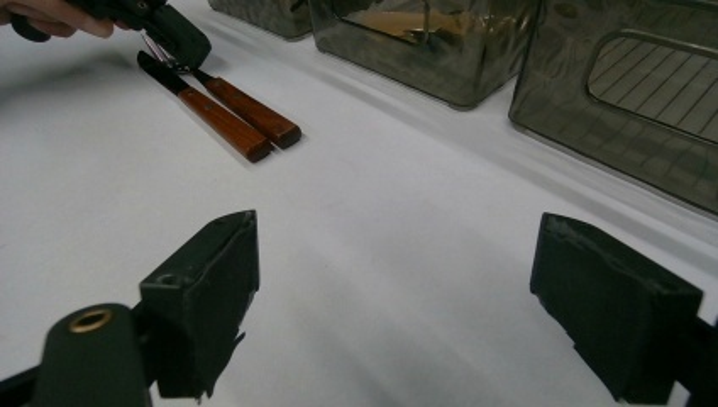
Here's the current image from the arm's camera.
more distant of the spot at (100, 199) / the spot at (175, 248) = The spot at (100, 199)
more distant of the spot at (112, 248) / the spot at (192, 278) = The spot at (112, 248)
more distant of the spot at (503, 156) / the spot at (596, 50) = The spot at (503, 156)
